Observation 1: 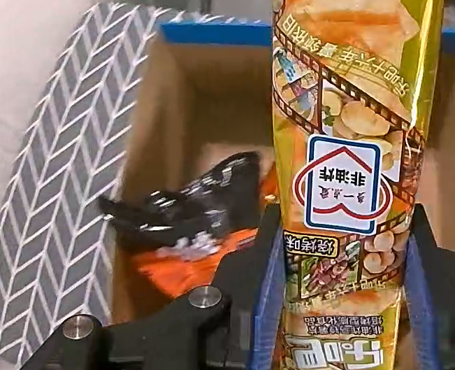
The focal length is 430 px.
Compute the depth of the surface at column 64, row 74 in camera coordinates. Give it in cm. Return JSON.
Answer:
{"value_cm": 41.8}
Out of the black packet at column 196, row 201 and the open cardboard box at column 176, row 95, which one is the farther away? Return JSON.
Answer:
{"value": "open cardboard box"}
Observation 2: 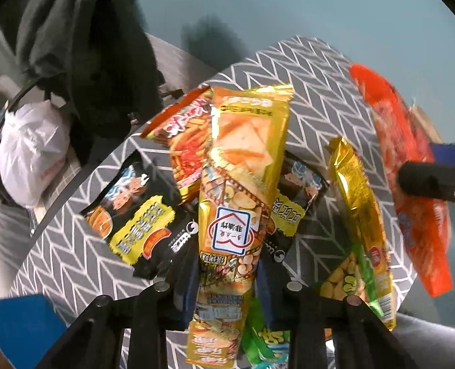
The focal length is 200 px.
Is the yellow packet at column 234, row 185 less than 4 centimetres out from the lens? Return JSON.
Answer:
{"value": false}
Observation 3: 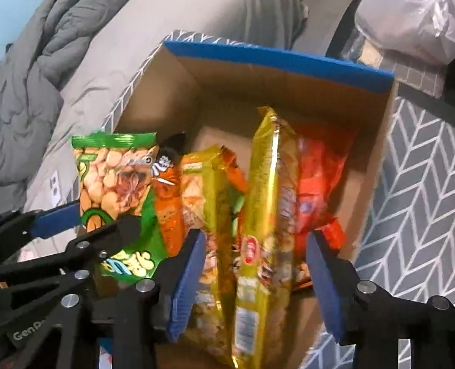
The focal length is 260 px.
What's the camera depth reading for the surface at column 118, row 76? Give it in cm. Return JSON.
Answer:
{"value_cm": 81.4}
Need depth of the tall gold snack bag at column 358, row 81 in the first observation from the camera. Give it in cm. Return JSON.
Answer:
{"value_cm": 8.8}
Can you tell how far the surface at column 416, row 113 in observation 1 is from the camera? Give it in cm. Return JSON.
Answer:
{"value_cm": 8.7}
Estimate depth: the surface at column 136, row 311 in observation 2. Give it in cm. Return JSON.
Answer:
{"value_cm": 5.8}
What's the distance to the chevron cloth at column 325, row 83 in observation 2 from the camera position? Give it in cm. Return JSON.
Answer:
{"value_cm": 23.7}
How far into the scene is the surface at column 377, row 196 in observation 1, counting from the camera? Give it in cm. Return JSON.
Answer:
{"value_cm": 9.5}
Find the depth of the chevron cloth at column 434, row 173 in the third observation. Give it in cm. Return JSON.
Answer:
{"value_cm": 20.5}
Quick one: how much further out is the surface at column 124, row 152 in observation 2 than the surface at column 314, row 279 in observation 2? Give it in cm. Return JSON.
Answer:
{"value_cm": 3.0}
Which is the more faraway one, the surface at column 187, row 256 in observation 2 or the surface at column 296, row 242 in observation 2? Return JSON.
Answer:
{"value": "surface at column 296, row 242 in observation 2"}
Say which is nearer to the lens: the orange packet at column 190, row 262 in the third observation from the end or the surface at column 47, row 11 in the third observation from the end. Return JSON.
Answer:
{"value": "orange packet at column 190, row 262 in the third observation from the end"}
